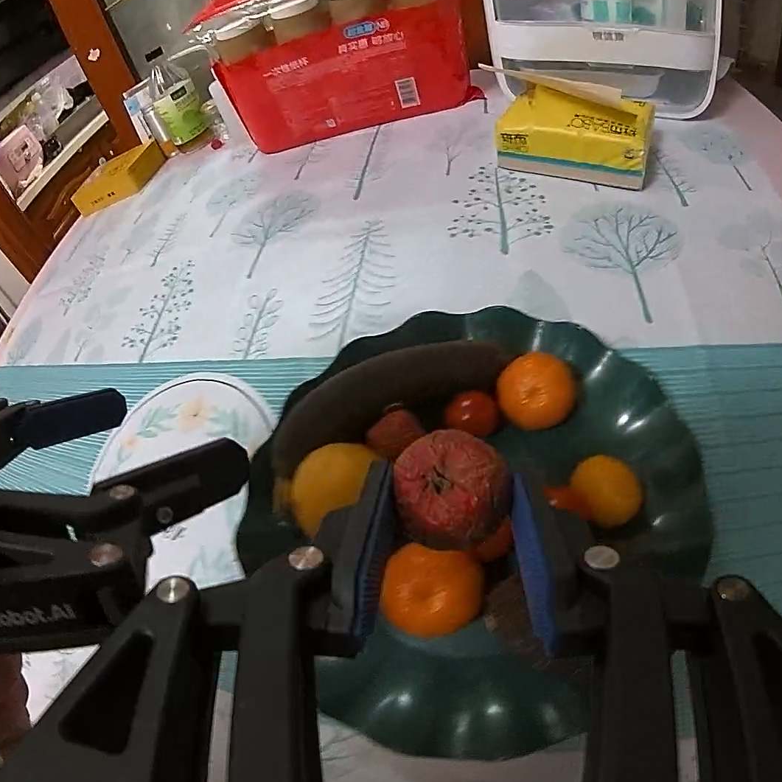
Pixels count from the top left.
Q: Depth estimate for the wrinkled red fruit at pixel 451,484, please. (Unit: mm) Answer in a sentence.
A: I'd say 109 mm.
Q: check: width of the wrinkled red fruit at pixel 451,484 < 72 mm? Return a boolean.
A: true
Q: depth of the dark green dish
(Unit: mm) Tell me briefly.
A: Approximately 161 mm.
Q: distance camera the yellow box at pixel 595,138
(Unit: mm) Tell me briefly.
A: Estimated at 327 mm.
